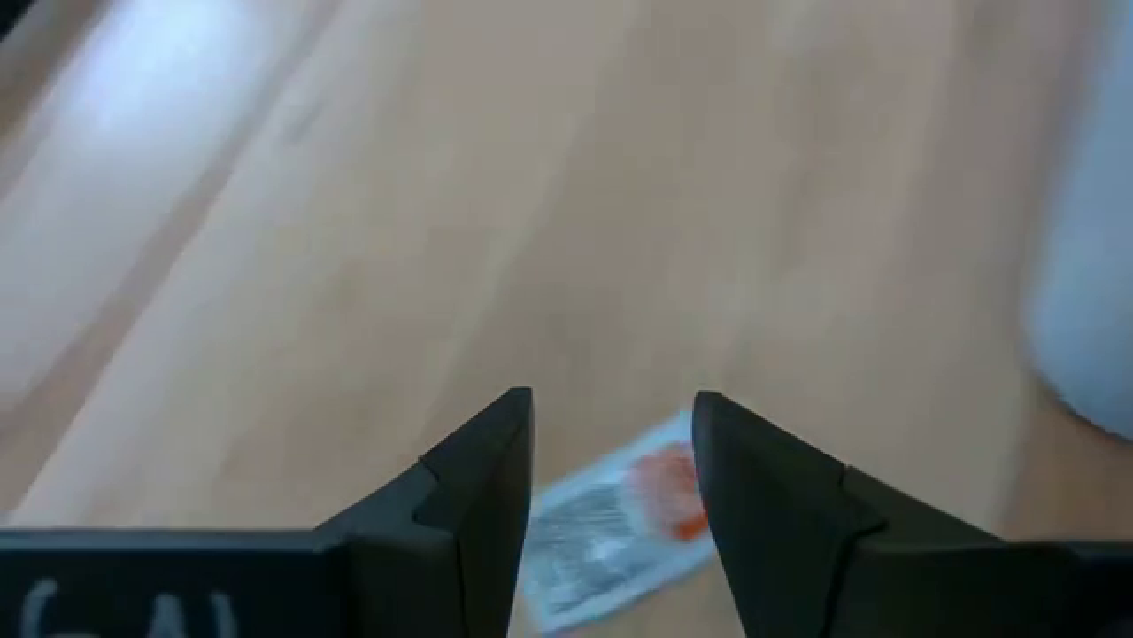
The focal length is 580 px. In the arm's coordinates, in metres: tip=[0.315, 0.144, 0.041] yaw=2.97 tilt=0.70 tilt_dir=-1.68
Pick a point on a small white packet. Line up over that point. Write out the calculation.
Small white packet: pixel (620, 539)
Spot straight below the gripper: (619, 450)
Error right in the picture ≈ 0.000 m
Error up in the picture ≈ -0.021 m
Picture right, in the arm's axes = (cos(yaw), sin(yaw)) = (cos(2.97), sin(2.97)) = (-0.985, 0.171)
Picture up, in the arm's axes = (-sin(yaw), cos(yaw)) = (-0.171, -0.985)
Move = error right × picture right + error up × picture up = 0.000 × (-0.985, 0.171) + (-0.021) × (-0.171, -0.985) = (0.004, 0.021) m
New position = tip + move = (0.315, 0.144) + (0.004, 0.021) = (0.319, 0.165) m
Distance to move = √(0.004² + 0.021²) = 0.021 m
Already lined up (within 0.02 m)? 0.021 ≥ 0.02, so no
